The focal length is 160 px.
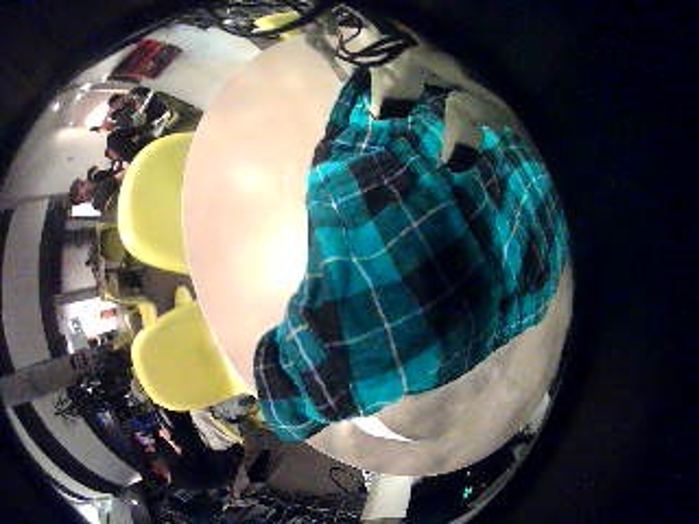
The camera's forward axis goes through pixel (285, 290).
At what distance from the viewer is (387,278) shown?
8.5cm

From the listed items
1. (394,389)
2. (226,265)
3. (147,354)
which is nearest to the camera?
(394,389)

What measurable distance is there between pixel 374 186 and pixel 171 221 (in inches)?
17.04

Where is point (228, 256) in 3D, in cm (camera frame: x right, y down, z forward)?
(-6.8, -4.1, 19.1)

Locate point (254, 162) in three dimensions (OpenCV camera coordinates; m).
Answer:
(-0.034, -0.147, 0.156)

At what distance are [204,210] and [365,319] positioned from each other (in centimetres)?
23.8

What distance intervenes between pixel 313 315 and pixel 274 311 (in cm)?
9.0

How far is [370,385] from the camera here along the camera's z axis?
0.226ft

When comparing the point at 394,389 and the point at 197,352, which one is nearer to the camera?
the point at 394,389

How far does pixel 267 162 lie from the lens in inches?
5.85

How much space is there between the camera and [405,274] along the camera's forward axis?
8.0cm

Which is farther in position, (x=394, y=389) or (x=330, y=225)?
(x=330, y=225)

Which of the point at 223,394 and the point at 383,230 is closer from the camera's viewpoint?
the point at 383,230

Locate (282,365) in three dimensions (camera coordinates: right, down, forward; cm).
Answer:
(-0.1, 4.7, 9.7)

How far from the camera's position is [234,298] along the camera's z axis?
7.68 inches

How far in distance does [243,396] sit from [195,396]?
0.581 metres

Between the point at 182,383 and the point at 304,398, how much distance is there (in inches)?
28.41

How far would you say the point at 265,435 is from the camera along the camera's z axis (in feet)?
3.849

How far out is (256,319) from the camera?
183 millimetres

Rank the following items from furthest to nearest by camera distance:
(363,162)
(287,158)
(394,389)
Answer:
(287,158)
(363,162)
(394,389)

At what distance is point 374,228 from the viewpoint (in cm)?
9.1

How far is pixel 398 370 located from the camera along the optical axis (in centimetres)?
6.4

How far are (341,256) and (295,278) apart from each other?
0.068m
